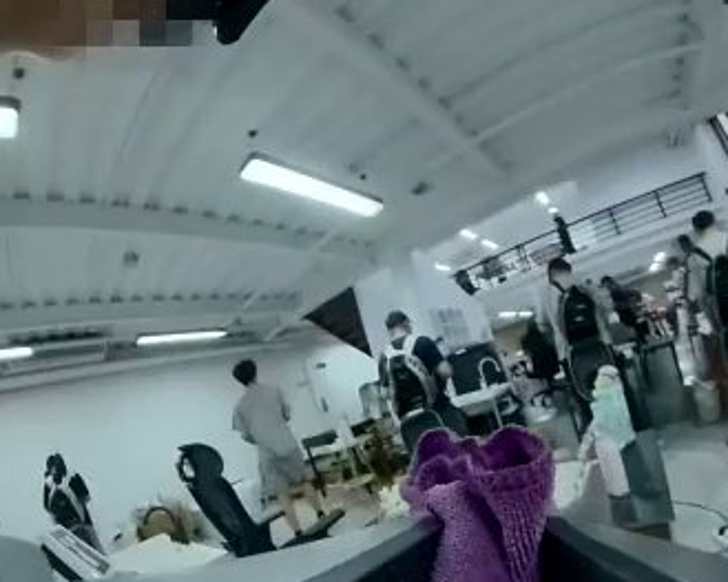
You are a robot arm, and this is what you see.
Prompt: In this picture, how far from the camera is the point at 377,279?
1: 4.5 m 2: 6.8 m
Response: 1: 4.5 m

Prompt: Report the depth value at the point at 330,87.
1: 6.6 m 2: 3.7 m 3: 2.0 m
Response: 3: 2.0 m

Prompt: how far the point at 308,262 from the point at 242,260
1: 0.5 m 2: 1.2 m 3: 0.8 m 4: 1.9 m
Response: 3: 0.8 m

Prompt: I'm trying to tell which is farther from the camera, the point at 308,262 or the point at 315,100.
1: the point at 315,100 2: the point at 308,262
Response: 2: the point at 308,262

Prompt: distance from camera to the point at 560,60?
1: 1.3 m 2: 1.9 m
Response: 2: 1.9 m

